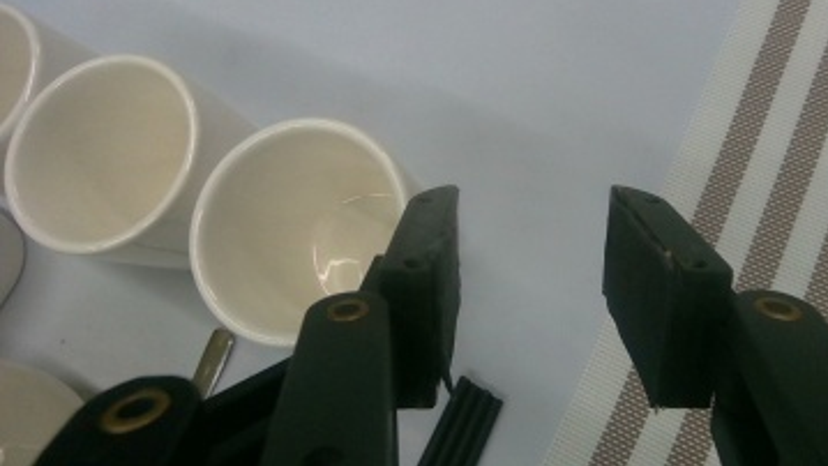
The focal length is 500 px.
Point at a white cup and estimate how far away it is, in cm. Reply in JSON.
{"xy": [123, 137], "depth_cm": 17.6}
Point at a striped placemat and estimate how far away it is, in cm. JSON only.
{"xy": [824, 178], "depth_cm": 18.6}
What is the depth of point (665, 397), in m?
0.076
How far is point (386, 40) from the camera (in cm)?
22.4
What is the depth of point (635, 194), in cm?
9.7
